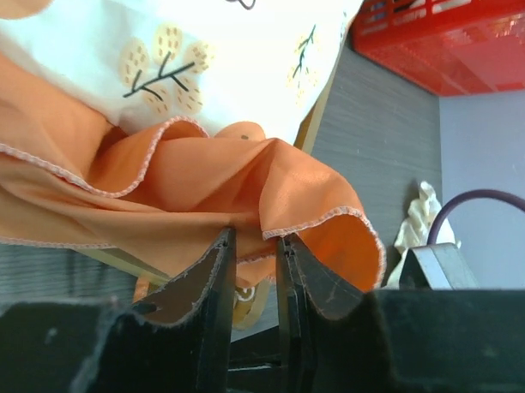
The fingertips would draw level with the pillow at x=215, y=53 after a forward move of 4.8 centimetres.
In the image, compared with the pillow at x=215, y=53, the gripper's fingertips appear lower.
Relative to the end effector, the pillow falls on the left.
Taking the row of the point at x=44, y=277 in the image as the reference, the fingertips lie above it.
